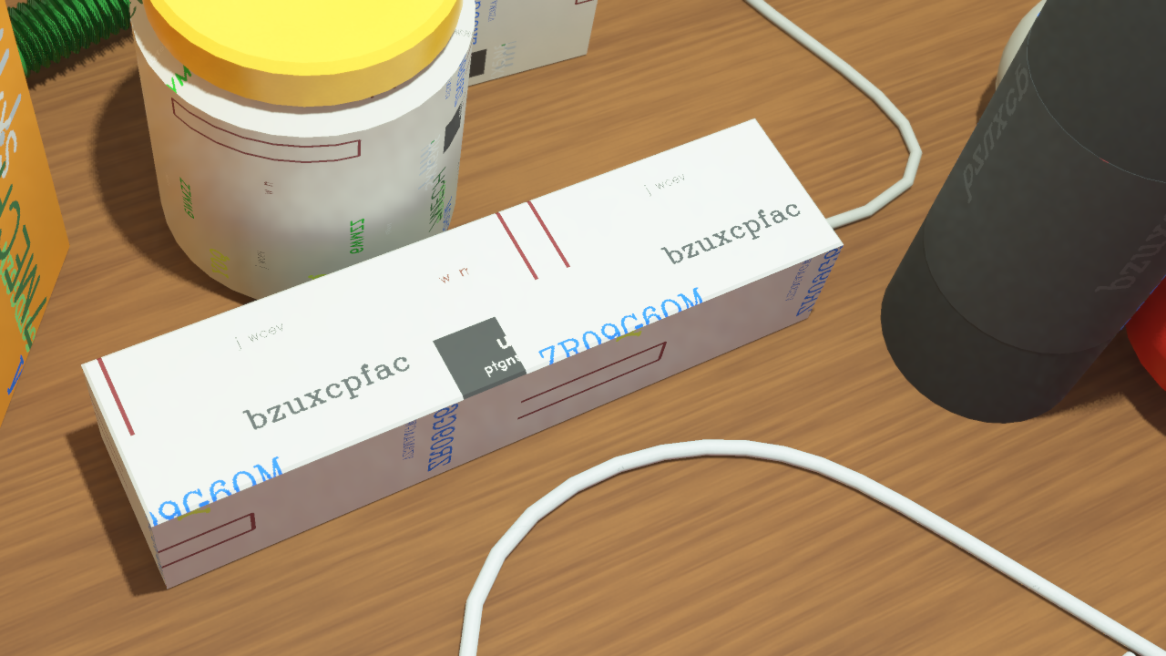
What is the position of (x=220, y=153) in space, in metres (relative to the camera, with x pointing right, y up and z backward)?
(-0.086, 0.041, -0.374)

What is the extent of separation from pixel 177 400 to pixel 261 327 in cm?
2.8

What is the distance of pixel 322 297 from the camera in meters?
0.39

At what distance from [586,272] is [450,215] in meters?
0.06

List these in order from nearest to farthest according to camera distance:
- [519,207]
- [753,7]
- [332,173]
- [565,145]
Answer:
[332,173]
[519,207]
[565,145]
[753,7]

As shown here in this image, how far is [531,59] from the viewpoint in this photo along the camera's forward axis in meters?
0.48

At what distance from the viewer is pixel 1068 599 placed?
1.359ft

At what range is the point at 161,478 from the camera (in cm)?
36.0

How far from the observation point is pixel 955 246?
40.3 centimetres

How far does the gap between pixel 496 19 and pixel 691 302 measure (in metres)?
0.11

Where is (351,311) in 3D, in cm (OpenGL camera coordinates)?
(-5.7, 0.4, -38.9)

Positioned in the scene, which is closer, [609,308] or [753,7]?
[609,308]

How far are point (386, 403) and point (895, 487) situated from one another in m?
0.14

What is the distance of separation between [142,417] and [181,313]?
66 millimetres

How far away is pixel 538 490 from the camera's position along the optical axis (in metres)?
0.41

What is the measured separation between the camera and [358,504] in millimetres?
403

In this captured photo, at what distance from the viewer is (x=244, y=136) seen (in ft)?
1.20

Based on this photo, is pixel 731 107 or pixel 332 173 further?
pixel 731 107

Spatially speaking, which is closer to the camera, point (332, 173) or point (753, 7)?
point (332, 173)

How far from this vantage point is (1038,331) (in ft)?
1.32

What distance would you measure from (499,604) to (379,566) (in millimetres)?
32

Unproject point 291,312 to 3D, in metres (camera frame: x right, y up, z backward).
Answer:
(-0.072, 0.004, -0.387)

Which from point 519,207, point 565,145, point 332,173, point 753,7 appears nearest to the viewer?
point 332,173
